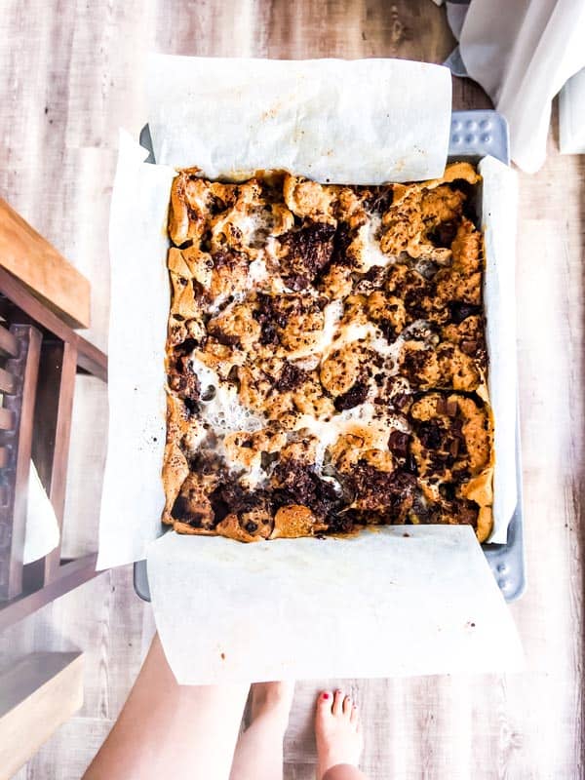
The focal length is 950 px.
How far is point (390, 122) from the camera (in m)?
0.665
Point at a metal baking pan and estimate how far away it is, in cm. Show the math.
Location: (461, 145)
Opposite edges: (453, 114), (504, 594)
Span in pixels = √((504 - 453)² + (594 - 114)²) = 483 px
Actual span ≈ 34.0 cm
Distance = focal length × actual span / span in pixels = 950 × 34.0 / 483 = 66.9 cm
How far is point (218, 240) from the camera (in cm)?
70.1
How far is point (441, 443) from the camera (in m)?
0.685
